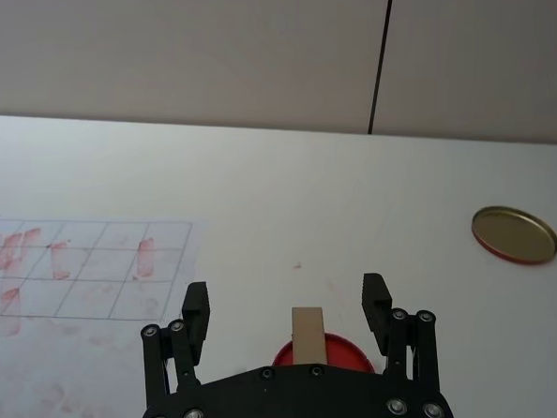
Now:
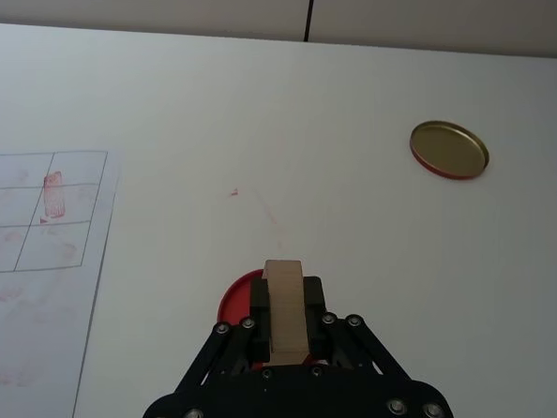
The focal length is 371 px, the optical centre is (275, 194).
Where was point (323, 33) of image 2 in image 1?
[385, 127]
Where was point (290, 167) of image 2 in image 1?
[352, 244]
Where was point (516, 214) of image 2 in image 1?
out of view
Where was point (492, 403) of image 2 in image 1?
out of view
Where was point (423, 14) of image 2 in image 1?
[481, 109]
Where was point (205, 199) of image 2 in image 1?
[273, 269]
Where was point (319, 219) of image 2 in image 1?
hidden
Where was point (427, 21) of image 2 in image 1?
[485, 115]
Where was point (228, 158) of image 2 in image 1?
[295, 234]
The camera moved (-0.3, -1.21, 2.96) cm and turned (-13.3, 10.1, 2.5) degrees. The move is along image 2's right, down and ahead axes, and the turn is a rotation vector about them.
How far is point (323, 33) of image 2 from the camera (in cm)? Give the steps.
Same point in image 1: (385, 127)
Lens distortion: small
Corrected for the turn = (385, 127) rotated by (13.3, -10.1, -2.5) degrees = (317, 33)
Parallax in x = 317 - 323 = -6 px, too small to triangulate
Estimated depth: about 41.2 cm
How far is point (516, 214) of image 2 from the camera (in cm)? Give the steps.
Same point in image 1: out of view, so can't triangulate
Estimated depth: about 29.5 cm
